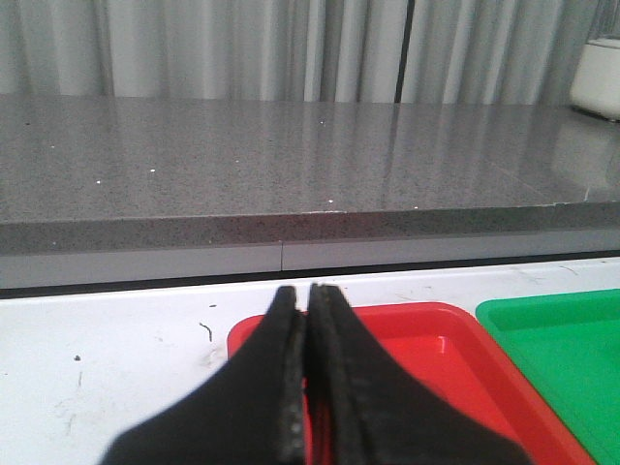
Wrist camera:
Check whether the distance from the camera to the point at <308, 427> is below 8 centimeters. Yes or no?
no
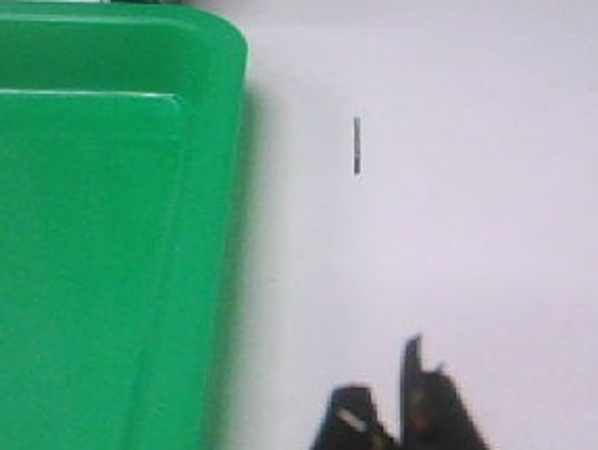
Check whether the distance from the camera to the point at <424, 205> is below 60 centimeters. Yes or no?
yes
